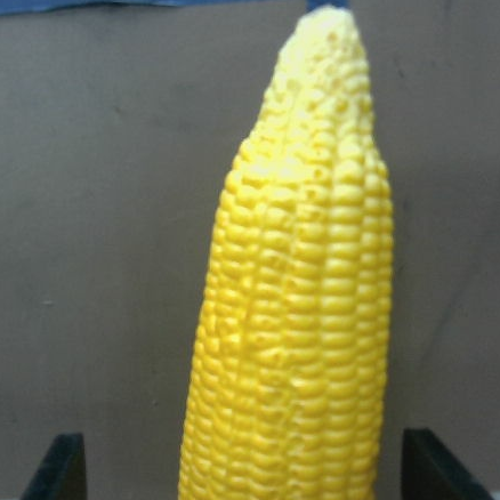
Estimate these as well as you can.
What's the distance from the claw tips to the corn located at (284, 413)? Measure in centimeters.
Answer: 5.2 cm
